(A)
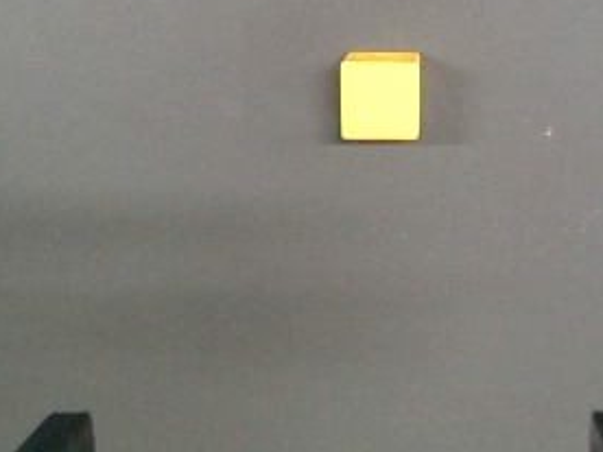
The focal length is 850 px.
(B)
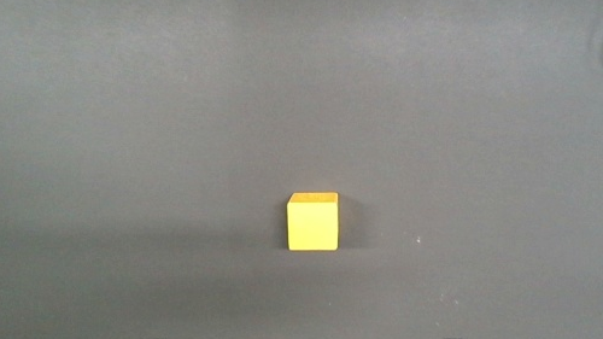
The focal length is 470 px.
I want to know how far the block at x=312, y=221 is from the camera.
0.472 m

